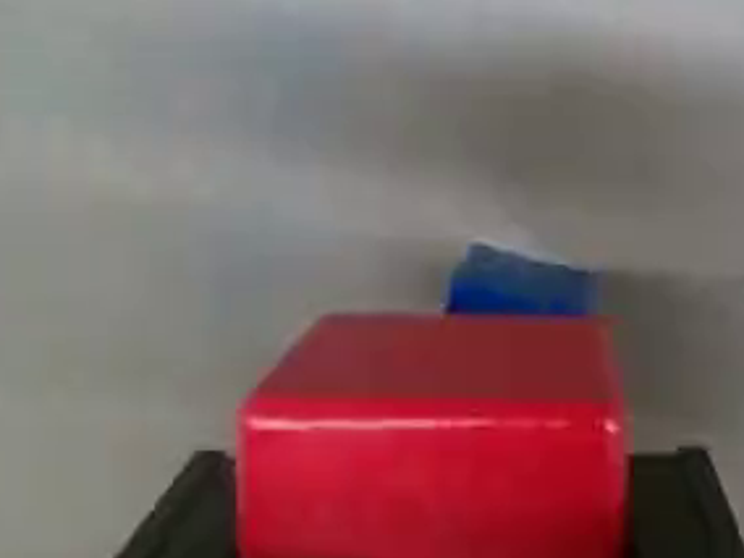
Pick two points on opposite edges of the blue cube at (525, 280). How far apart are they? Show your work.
True span ~ 3.4 cm
Opposite edges: (451, 280), (593, 280)
Span in the image = 593 - 451 = 142 px
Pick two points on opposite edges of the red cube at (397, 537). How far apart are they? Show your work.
True span ~ 4.5 cm
Opposite edges: (238, 534), (621, 542)
Span in the image = sqrt((621 - 238)**2 + (542 - 534)**2) = 383 px
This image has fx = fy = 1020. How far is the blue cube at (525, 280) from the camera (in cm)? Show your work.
Depth = focal length * true span / span in the image = 1020 * 3.4 / 142 = 24.4 cm
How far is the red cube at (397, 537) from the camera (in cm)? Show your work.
Depth = focal length * true span / span in the image = 1020 * 4.5 / 383 = 12.0 cm
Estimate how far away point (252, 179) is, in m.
0.25
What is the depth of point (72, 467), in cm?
26.0
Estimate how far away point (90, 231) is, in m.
0.25
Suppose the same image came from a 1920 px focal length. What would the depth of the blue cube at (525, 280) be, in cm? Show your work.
Depth = focal length * true span / span in the image = 1920 * 3.4 / 142 = 46.0 cm
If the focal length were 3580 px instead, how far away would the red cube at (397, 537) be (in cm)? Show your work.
Depth = focal length * true span / span in the image = 3580 * 4.5 / 383 = 42.1 cm
